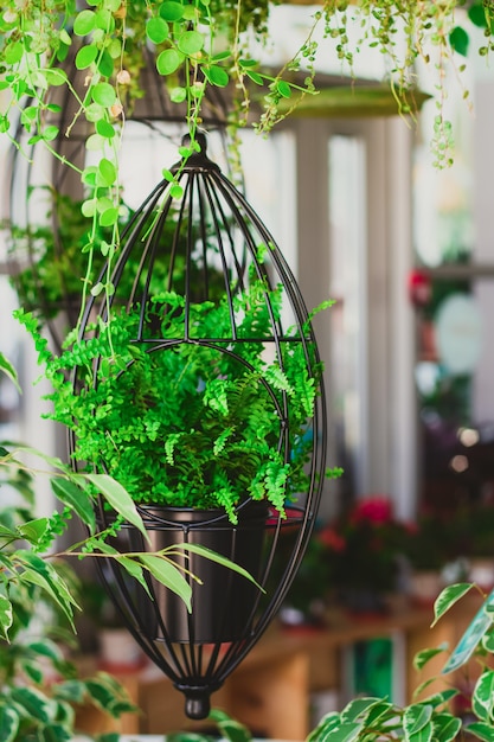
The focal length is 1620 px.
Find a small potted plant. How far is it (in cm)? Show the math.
Pixel: (188, 413)
Edges: (18, 313), (306, 480)
Size in pixels = sqrt((306 - 18)^2 + (480 - 313)^2) = 333 px
Actual size: about 28.2 cm
Depth = focal length * actual size / size in pixels = 1620 * 28.2 / 333 = 137.2 cm
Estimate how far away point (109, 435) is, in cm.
135.8
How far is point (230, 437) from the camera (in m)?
1.382
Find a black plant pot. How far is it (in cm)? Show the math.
Pixel: (216, 580)
Edges: (186, 643), (215, 510)
Size in pixels = sqrt((215 - 186)^2 + (643 - 510)^2) = 136 px
Actual size: about 11.6 cm
Depth = focal length * actual size / size in pixels = 1620 * 11.6 / 136 = 138.2 cm
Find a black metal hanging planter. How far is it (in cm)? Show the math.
Pixel: (209, 422)
Edges: (199, 138), (204, 716)
Size in pixels = sqrt((204 - 199)^2 + (716 - 138)^2) = 578 px
Actual size: about 49.5 cm
Depth = focal length * actual size / size in pixels = 1620 * 49.5 / 578 = 138.7 cm
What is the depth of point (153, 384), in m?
1.395
